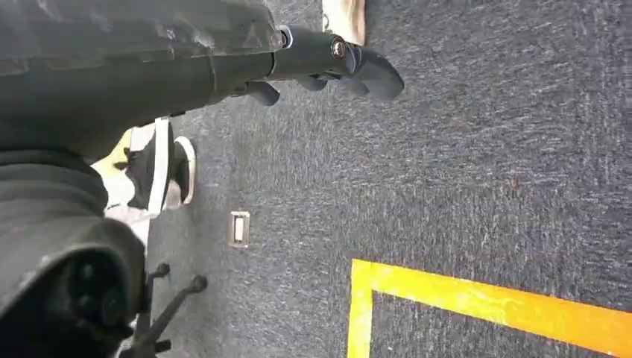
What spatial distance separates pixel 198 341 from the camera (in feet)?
3.880

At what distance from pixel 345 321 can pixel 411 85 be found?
1.786 feet

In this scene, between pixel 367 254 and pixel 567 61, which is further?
pixel 367 254

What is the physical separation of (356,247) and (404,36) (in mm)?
474

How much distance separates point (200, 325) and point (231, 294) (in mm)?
244

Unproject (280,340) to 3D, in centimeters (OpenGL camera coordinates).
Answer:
(-9.5, -44.3, -89.3)

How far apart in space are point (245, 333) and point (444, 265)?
69.2cm

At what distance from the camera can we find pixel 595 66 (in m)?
0.471

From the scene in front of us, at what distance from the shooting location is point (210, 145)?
1.253m

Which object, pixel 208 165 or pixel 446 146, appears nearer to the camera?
pixel 446 146

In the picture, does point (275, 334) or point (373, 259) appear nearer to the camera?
point (373, 259)

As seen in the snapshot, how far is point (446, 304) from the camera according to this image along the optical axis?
0.585 metres

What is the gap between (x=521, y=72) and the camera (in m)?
0.534

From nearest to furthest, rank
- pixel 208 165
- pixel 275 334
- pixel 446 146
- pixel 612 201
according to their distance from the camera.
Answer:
pixel 612 201
pixel 446 146
pixel 275 334
pixel 208 165

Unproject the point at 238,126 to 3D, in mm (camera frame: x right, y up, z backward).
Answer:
(-264, 187, -1123)

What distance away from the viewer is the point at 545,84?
0.510 meters

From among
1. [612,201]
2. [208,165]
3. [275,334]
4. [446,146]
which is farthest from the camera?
[208,165]

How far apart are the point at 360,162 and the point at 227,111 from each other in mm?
643

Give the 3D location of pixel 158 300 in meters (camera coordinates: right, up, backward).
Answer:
(-0.695, -0.531, -1.426)

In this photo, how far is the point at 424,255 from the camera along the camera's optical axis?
62.2cm

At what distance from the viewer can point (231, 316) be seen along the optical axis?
106.2cm

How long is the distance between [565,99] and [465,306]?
37.1cm

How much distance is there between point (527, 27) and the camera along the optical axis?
534mm
